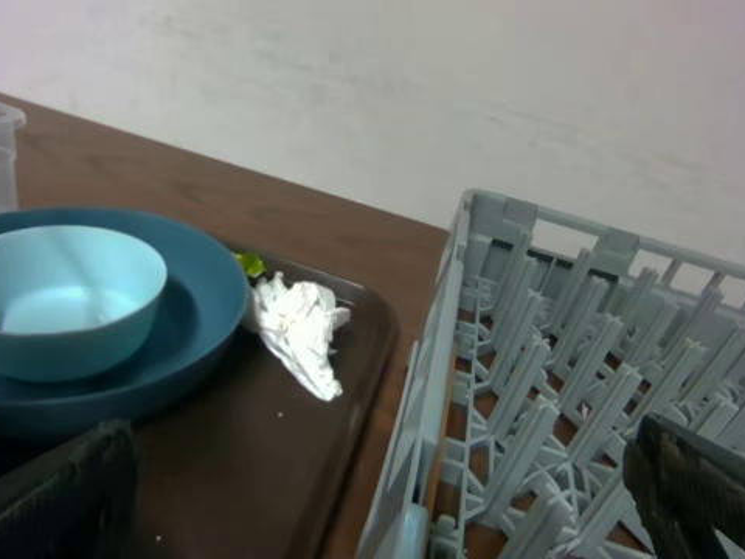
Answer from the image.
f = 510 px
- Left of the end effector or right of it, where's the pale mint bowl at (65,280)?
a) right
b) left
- b
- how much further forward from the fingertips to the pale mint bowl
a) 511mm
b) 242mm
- b
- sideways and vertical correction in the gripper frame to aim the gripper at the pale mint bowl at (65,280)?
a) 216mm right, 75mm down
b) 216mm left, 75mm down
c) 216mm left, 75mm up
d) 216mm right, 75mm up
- b
